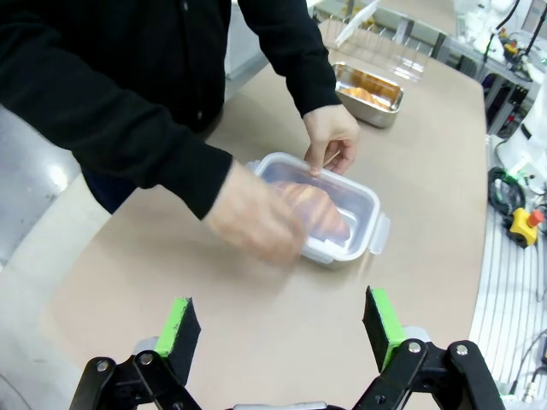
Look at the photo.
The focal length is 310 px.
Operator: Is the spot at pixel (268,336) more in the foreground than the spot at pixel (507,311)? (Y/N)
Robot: Y
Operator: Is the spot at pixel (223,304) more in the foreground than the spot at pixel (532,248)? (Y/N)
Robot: Y
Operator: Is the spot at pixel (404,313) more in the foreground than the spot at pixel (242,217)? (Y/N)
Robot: N
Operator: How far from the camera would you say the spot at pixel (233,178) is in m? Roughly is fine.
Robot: 0.33 meters
